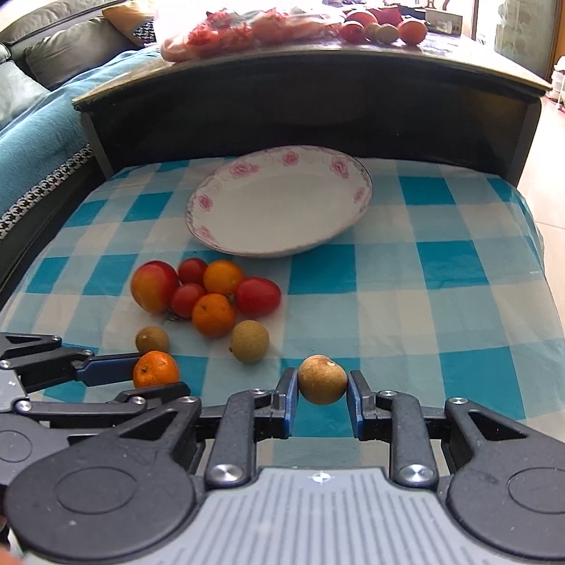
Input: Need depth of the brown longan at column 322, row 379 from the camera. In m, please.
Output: The depth is 0.129 metres.
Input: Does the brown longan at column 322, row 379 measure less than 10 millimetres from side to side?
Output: No.
